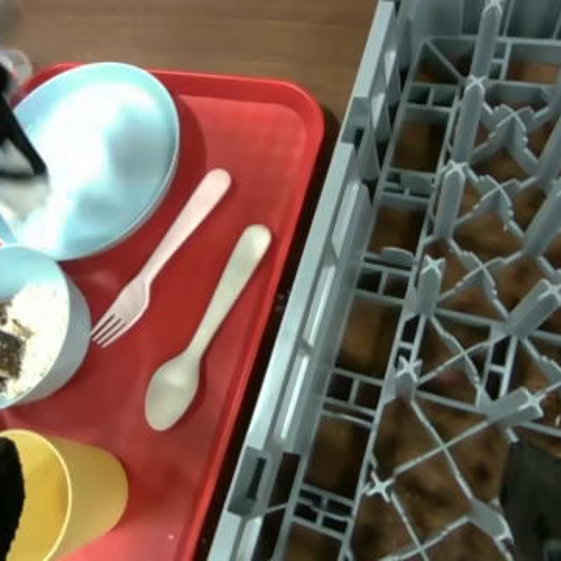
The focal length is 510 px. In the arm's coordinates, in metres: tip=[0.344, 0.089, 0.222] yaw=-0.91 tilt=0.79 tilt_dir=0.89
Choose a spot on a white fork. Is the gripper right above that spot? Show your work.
White fork: pixel (127, 310)
Spot straight below the gripper: (345, 461)
Offset right in the image ≈ -0.152 m
Offset up in the image ≈ 0.102 m
Image right, in the arm's axes = (cos(yaw), sin(yaw)) = (cos(-0.91), sin(-0.91)) = (0.614, -0.790)
Image up, in the arm's axes = (-sin(yaw), cos(yaw)) = (0.790, 0.614)
Move = offset right × image right + offset up × image up = -0.152 × (0.614, -0.790) + 0.102 × (0.790, 0.614) = (-0.013, 0.183) m
Goal = tip + move = (0.344, 0.089) + (-0.013, 0.183) = (0.331, 0.272) m
Length of the move = √((-0.013)² + 0.183²) = 0.183 m
Lined up (within 0.02 m)? 0.183 ≥ 0.02, so no
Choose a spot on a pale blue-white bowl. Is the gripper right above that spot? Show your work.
Pale blue-white bowl: pixel (8, 267)
Spot straight below the gripper: (345, 461)
Offset right in the image ≈ -0.241 m
Offset up in the image ≈ 0.134 m
Image right, in the arm's axes = (cos(yaw), sin(yaw)) = (cos(-0.91), sin(-0.91)) = (0.614, -0.790)
Image up, in the arm's axes = (-sin(yaw), cos(yaw)) = (0.790, 0.614)
Move = offset right × image right + offset up × image up = -0.241 × (0.614, -0.790) + 0.134 × (0.790, 0.614) = (-0.042, 0.273) m
Goal = tip + move = (0.344, 0.089) + (-0.042, 0.273) = (0.302, 0.362) m
Length of the move = √((-0.042)² + 0.273²) = 0.276 m
Lined up (within 0.02 m)? 0.276 ≥ 0.02, so no
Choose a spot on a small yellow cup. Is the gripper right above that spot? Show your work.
Small yellow cup: pixel (74, 474)
Spot straight below the gripper: (345, 461)
Offset right in the image ≈ -0.137 m
Offset up in the image ≈ -0.008 m
Image right, in the arm's axes = (cos(yaw), sin(yaw)) = (cos(-0.91), sin(-0.91)) = (0.614, -0.790)
Image up, in the arm's axes = (-sin(yaw), cos(yaw)) = (0.790, 0.614)
Move = offset right × image right + offset up × image up = -0.137 × (0.614, -0.790) + (-0.008) × (0.790, 0.614) = (-0.090, 0.103) m
Goal = tip + move = (0.344, 0.089) + (-0.090, 0.103) = (0.254, 0.192) m
Length of the move = √((-0.090)² + 0.103²) = 0.137 m
Lined up (within 0.02 m)? 0.137 ≥ 0.02, so no
